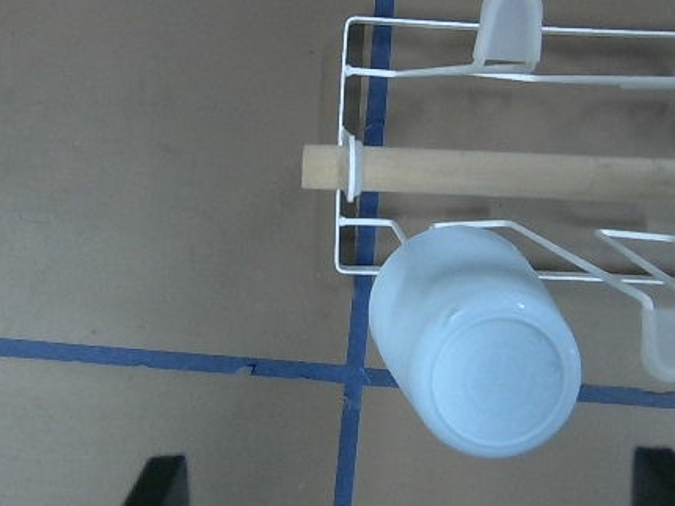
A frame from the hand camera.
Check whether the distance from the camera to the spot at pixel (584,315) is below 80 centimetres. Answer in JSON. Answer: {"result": true}
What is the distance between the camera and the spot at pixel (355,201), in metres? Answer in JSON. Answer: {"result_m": 0.391}
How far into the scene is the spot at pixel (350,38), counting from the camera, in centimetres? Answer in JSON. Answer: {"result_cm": 37.6}
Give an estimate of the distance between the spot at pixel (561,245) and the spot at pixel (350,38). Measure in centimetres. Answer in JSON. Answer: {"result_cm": 15.9}
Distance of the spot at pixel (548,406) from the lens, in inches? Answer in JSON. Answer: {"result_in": 9.5}
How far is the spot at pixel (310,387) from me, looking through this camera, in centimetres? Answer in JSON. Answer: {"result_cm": 40.9}
